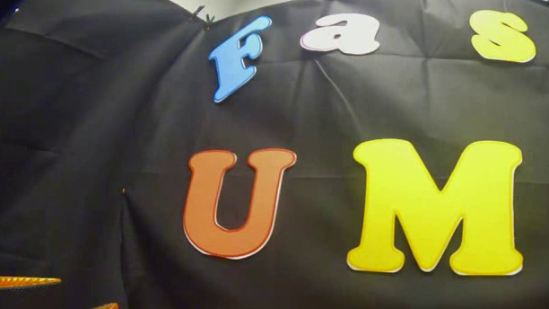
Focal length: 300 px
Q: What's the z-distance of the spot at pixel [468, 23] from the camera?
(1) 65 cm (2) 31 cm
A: 1
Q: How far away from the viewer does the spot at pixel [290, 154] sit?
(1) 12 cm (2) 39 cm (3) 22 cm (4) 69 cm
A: 4
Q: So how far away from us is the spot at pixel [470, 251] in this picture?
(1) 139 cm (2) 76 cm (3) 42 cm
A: 3
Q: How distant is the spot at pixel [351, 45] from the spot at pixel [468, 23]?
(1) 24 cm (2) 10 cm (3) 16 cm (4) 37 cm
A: 4
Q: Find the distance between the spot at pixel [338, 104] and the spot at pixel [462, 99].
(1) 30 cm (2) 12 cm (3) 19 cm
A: 1
